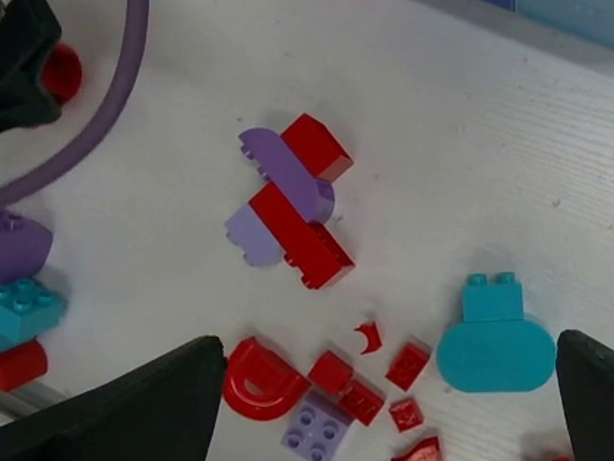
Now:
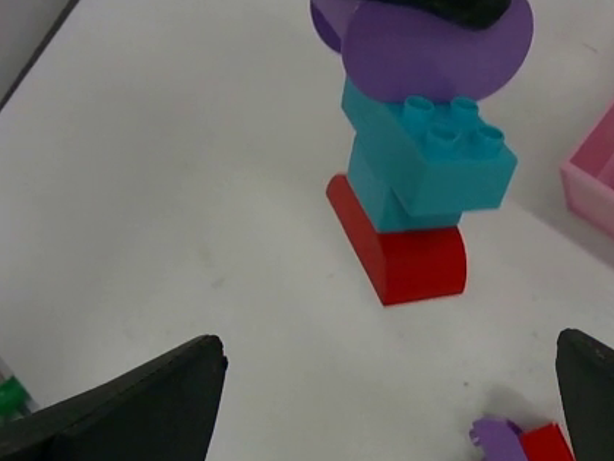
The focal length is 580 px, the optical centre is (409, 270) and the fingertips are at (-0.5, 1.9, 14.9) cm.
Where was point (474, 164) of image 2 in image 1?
out of view
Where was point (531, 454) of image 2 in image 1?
[294, 146]
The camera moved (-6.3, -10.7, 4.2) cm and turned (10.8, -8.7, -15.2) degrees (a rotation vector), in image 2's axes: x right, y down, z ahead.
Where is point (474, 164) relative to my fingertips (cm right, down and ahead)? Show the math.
Match in image 1: out of view, so can't triangulate
Depth by eye ≈ 16.7 cm
Right of the camera = (x - centre x) * depth / focal length = (474 - 409) * 16.7 / 580 = 1.9 cm
Down from the camera = (y - centre y) * depth / focal length = (164 - 270) * 16.7 / 580 = -3.1 cm
Offset = (right, down, depth) - fingertips = (1.9, -3.1, 16.7) - (-0.5, 1.9, 14.9) = (2.4, -5.0, 1.8) cm
If I closed now, would that point be between the fingertips? no
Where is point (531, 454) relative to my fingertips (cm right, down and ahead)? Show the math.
Match in image 1: (294, 146)
Lens distortion: small
Corrected for the turn = (294, 146) rotated by (-10.8, 8.7, 15.2) degrees = (405, 244)
Disparity in y = 244 - 454 = -210 px
Pixels from centre = 244 - 270 = -26 px
Depth = (focal length * move down - pixels from centre * move ahead) / disparity = (580 * (-10.7) - (-26) * 4.2) / (-210) = (-6206 - (-109.2)) / (-210) = -6096.8 / (-210) = 29.0 cm
Right of the camera = (x - centre x) * depth / focal length = (531 - 409) * 29.0 / 580 = 6.1 cm
Down from the camera = (y - centre y) * depth / focal length = (454 - 270) * 29.0 / 580 = 9.2 cm
Offset = (right, down, depth) - fingertips = (6.1, 9.2, 29.0) - (-0.5, 1.9, 14.9) = (6.6, 7.3, 14.1) cm
If I closed now, would that point be between the fingertips? no
